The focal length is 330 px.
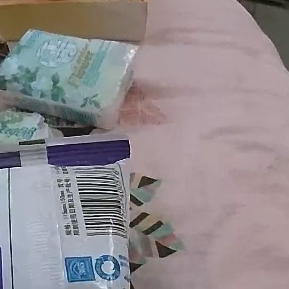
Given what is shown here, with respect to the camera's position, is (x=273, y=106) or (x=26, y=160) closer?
(x=26, y=160)

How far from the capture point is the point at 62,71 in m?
0.180

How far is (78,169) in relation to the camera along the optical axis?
0.369ft

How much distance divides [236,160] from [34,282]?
133 mm

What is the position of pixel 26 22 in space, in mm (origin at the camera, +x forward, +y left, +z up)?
(249, 90, 104)

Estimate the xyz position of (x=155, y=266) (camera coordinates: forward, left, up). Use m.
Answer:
(0.130, -0.006, -0.050)

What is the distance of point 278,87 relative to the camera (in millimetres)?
243

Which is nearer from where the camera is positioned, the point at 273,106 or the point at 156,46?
the point at 273,106

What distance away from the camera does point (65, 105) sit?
178 mm

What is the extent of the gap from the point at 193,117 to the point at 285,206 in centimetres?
7.6

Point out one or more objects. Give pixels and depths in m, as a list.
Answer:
- open cardboard box (67, 12): 0.246 m

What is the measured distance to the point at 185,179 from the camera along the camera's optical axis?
16.6 cm

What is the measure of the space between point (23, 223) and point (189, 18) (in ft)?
0.937

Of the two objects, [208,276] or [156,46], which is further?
[156,46]

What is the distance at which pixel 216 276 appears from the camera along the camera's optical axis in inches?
5.14

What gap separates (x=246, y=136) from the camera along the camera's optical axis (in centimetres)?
19.5

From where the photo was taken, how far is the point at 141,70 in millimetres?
235
